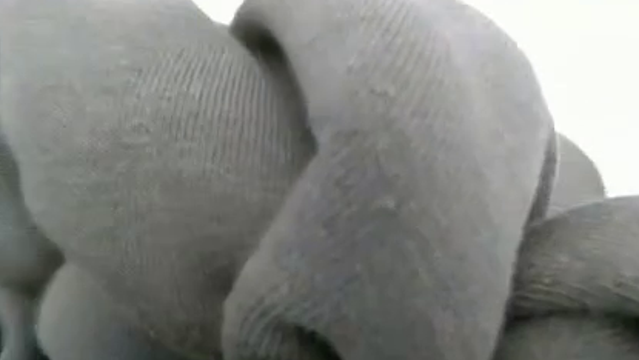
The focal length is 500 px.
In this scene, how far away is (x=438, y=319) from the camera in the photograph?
2.23 inches

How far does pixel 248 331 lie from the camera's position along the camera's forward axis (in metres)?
0.058

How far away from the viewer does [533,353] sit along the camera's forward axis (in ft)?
0.199

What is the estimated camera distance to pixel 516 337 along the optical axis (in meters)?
0.063

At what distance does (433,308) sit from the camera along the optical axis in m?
0.057

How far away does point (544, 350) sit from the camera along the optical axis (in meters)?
0.060

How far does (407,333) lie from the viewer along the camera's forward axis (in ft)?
0.187

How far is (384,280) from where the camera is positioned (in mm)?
57
